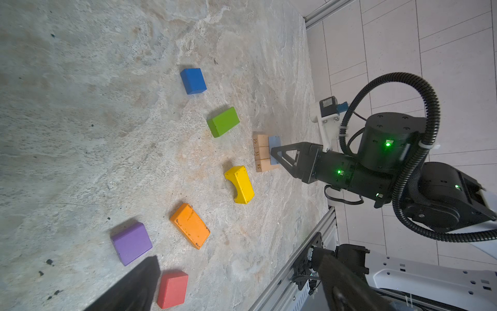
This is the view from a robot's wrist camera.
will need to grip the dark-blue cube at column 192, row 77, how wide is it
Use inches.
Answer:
Around 1.2 in across.
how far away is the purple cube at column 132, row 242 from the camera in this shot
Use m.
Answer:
It's roughly 0.184 m from the lens.
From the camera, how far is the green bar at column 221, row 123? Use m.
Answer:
It's 0.291 m away.
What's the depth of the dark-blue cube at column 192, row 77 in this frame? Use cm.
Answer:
Roughly 25.6 cm.
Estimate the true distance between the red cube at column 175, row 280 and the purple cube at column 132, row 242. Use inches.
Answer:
They're about 2.9 in apart.
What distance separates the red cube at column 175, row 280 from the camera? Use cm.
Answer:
It's roughly 21.7 cm from the lens.
